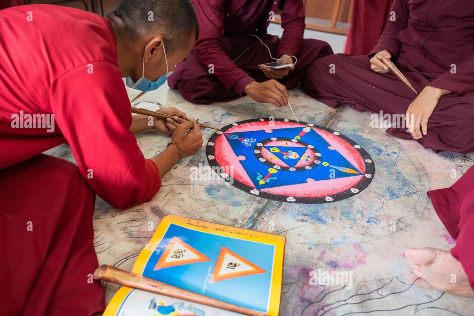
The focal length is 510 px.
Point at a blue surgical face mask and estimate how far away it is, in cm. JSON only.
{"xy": [147, 82], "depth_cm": 131.4}
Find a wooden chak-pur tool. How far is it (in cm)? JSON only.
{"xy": [174, 291], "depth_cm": 98.9}
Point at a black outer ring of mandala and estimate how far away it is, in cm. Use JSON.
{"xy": [297, 200], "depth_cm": 126.6}
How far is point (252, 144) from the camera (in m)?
1.473
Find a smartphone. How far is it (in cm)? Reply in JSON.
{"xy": [276, 65], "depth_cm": 169.5}
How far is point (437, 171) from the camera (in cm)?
141.5
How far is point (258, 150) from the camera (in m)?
1.440
